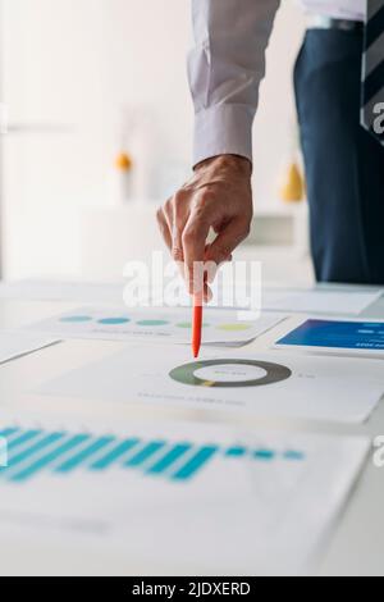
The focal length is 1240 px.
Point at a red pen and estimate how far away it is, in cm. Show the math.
Position in the image: (197, 324)
Edge pixels: (196, 356), (197, 293)
Apparent size = sqrt((197 - 196)^2 + (356 - 293)^2) = 63 px
True size: about 7.0 cm
Distance = focal length * true size / apparent size = 1240 * 7.0 / 63 = 137.8 cm
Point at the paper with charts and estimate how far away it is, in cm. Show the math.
Position in the image: (156, 325)
Edge pixels: (28, 325), (274, 325)
Apparent size = 274 - 28 = 246 px
True size: about 31.0 cm
Distance = focal length * true size / apparent size = 1240 * 31.0 / 246 = 156.3 cm
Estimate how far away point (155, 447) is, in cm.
109.5
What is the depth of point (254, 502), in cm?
100.7
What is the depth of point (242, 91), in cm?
167.7
